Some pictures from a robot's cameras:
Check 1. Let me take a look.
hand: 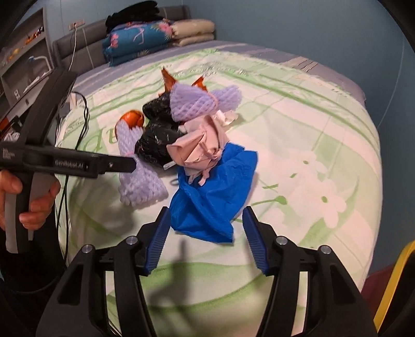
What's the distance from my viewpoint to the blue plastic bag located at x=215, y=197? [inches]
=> 6.2 inches
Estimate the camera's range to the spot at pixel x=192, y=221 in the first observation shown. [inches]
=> 5.9 inches
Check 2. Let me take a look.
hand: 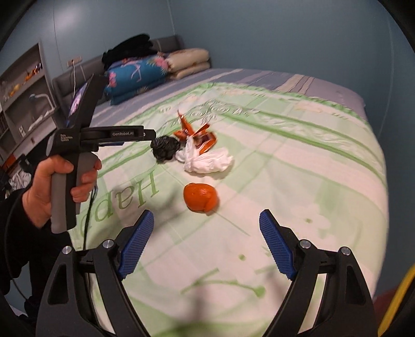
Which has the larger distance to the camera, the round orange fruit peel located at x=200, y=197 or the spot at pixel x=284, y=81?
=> the spot at pixel x=284, y=81
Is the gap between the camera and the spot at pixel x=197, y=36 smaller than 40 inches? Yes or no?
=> no
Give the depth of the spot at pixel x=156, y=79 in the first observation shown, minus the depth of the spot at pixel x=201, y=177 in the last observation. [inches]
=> 6.7 inches
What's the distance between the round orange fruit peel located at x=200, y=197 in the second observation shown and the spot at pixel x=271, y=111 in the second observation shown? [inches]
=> 15.4 inches
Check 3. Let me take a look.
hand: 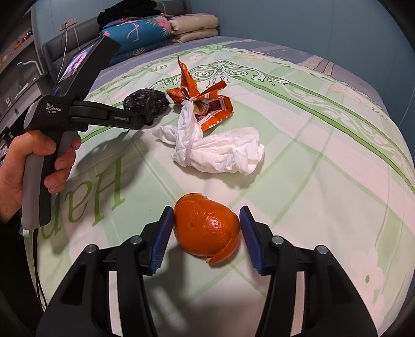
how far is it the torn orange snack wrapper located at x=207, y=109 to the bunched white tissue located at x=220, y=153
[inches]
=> 3.7 inches
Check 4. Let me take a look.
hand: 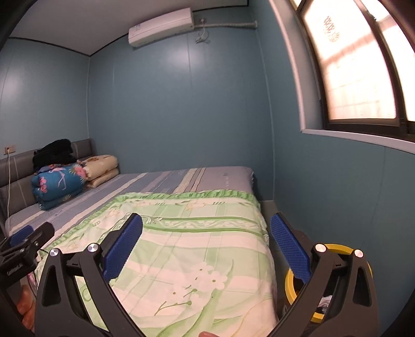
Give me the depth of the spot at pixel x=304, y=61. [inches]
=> 28.2 inches
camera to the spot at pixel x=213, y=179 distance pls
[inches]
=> 54.1 inches
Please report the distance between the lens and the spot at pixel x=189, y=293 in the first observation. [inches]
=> 4.3 inches
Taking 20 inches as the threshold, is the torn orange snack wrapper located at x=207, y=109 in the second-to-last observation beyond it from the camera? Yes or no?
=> no
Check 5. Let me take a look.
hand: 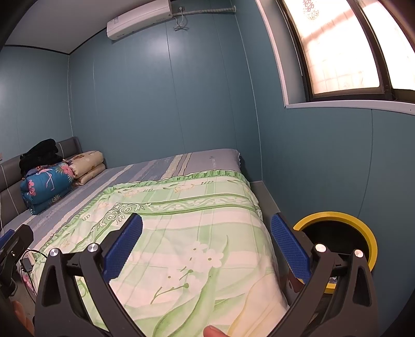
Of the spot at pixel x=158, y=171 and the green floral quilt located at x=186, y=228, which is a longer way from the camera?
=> the spot at pixel x=158, y=171
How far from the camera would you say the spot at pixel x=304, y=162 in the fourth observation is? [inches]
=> 33.7 inches
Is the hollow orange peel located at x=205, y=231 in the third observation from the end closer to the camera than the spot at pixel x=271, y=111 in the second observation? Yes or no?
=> yes
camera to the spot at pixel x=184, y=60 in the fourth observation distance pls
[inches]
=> 62.4 inches
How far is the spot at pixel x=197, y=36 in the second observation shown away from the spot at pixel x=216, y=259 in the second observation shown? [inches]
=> 91.5 inches
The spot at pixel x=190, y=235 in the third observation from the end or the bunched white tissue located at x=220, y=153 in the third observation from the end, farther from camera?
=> the bunched white tissue located at x=220, y=153 in the third observation from the end
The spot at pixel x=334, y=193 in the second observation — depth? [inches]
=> 8.2 inches
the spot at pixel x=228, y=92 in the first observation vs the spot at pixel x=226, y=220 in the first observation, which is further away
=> the spot at pixel x=228, y=92 in the first observation
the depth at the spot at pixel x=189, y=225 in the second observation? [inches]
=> 9.4 inches
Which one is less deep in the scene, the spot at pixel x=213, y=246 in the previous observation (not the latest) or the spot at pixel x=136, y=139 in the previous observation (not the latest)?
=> the spot at pixel x=213, y=246 in the previous observation (not the latest)
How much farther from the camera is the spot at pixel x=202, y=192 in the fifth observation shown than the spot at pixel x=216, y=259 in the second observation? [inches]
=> 20.9 inches
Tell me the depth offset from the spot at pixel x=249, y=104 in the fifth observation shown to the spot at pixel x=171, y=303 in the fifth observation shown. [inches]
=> -53.3 inches
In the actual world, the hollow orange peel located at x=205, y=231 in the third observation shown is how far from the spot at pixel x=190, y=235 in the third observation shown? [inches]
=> 0.5 inches
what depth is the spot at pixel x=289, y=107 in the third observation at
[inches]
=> 9.5 inches
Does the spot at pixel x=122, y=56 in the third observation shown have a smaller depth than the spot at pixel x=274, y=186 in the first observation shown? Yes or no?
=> no
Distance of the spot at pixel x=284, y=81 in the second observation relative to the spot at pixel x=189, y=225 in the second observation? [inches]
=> 45.7 inches
